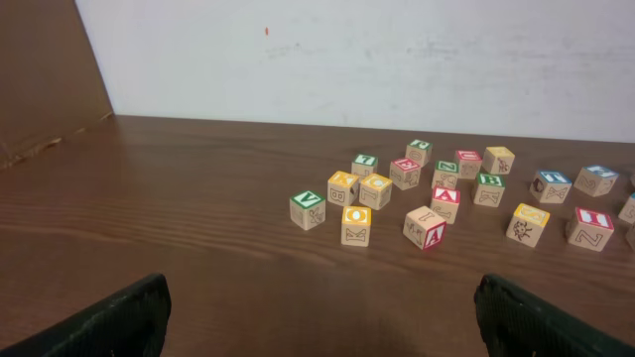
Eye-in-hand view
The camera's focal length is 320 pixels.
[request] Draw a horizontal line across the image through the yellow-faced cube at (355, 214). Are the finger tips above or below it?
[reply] below
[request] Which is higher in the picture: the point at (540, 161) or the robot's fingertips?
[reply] the point at (540, 161)
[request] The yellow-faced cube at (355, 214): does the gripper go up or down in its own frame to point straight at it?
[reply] down
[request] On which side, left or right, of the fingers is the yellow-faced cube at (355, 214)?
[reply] right
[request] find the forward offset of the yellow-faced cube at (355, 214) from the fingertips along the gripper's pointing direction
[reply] 21.8 centimetres
